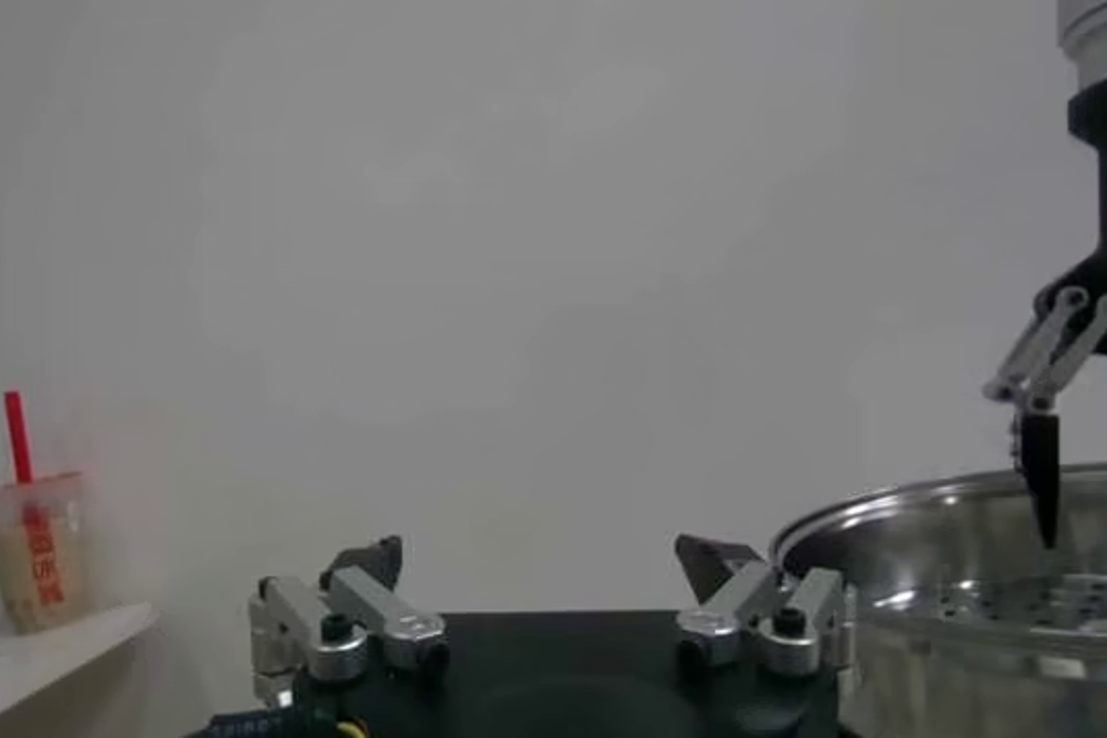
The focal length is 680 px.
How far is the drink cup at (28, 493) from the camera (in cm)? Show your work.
Actual size ≈ 20.1 cm
Edges: (6, 421), (67, 620)
Size in the image = sqrt((67 - 6)^2 + (620 - 421)^2) = 208 px
Depth = focal length * actual size / size in the image = 680 * 20.1 / 208 = 65.7 cm
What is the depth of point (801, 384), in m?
0.63
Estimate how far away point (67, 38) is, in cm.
68.7
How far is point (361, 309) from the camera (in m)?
0.67
